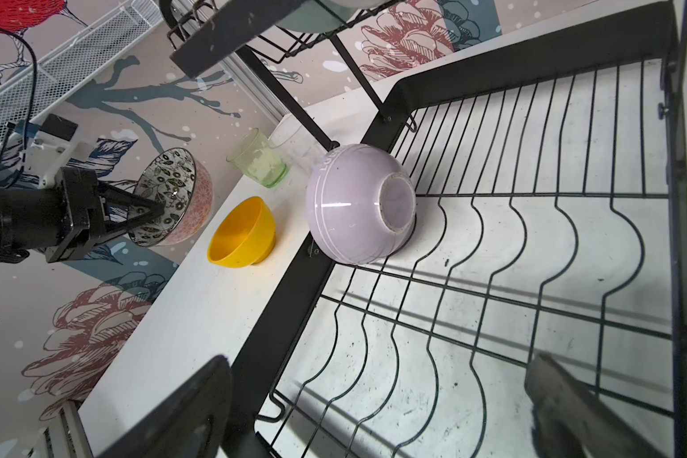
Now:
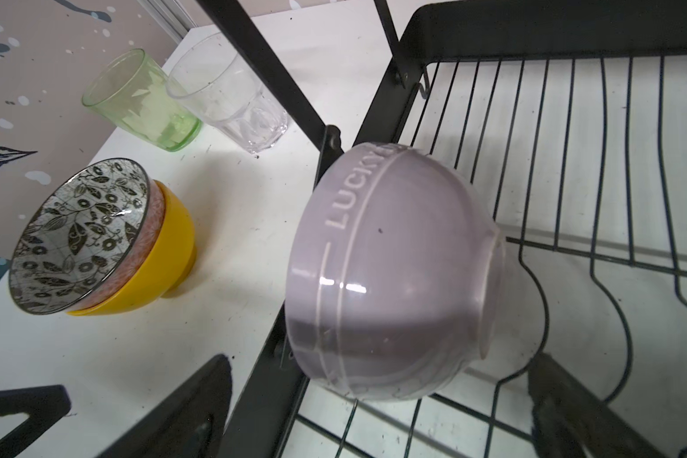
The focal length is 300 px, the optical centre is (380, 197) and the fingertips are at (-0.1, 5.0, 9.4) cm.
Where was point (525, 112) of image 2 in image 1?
[470, 129]
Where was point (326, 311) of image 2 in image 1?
[319, 216]
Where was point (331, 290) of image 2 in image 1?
[318, 208]
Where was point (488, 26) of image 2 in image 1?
[441, 82]
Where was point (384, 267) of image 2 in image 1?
[336, 194]
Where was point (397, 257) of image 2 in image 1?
[343, 189]
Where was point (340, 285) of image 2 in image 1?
[321, 205]
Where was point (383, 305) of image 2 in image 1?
[337, 210]
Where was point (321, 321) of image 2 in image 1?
[318, 221]
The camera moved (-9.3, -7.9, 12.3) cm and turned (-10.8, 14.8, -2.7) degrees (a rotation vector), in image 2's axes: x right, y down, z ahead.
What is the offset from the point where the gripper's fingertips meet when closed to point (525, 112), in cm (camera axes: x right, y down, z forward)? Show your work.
Match in image 1: (470, 129)
Lens distortion: small
Without the rotation = (470, 129) rotated by (10.8, -14.8, 2.7) degrees = (397, 73)
Parallax in x = 397 − 525 = -128 px
Pixels from centre = 397 − 380 = 17 px
Depth = (focal length × move right − pixels from centre × move ahead) / parallax = (300 × (-9.3) − 17 × 12.3) / (-128) = (-2790 − 209.1) / (-128) = -2999.1 / (-128) = 23.4 cm
Right of the camera ≈ 11.3 cm
Down from the camera ≈ -6.2 cm
From the fingertips = (right, down, depth) − fingertips = (11.3, -6.2, 23.4) − (-0.1, 5.0, 9.4) = (11.4, -11.2, 14.0) cm
Would closing now pinch that exact spot? no
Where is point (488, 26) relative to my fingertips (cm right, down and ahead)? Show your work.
Match in image 1: (441, 82)
Lens distortion: small
Without the rotation = (441, 82) rotated by (10.8, -14.8, 2.7) degrees = (372, 16)
Parallax in x = 372 − 488 = -116 px
Pixels from centre = 372 − 380 = -8 px
Depth = (focal length × move right − pixels from centre × move ahead) / parallax = (300 × (-9.3) − (-8) × 12.3) / (-116) = (-2790 − (-98.4)) / (-116) = -2691.6 / (-116) = 23.2 cm
Right of the camera ≈ 8.3 cm
Down from the camera ≈ -12.4 cm
From the fingertips = (right, down, depth) − fingertips = (8.3, -12.4, 23.2) − (-0.1, 5.0, 9.4) = (8.4, -17.4, 13.8) cm
Would closing now pinch that exact spot? no
